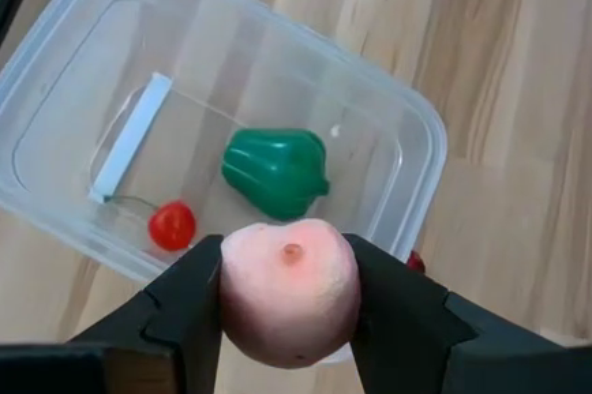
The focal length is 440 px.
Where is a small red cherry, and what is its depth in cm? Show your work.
Location: (171, 224)
Edges: (156, 244), (190, 210)
Apparent size = √((190 − 156)² + (244 − 210)²) = 48 px
Real size ≈ 2.6 cm
Distance from the camera = focal length × real size / apparent size = 440 × 2.6 / 48 = 23.8 cm
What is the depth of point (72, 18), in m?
0.18
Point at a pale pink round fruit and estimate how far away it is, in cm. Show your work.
Location: (289, 289)
Edges: (290, 224), (290, 368)
Apparent size = 368 − 224 = 144 px
Real size ≈ 2.9 cm
Distance from the camera = focal length × real size / apparent size = 440 × 2.9 / 144 = 8.9 cm
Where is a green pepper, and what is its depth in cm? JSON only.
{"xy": [276, 169], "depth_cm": 22.2}
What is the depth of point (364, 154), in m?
0.27
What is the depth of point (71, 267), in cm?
23.6
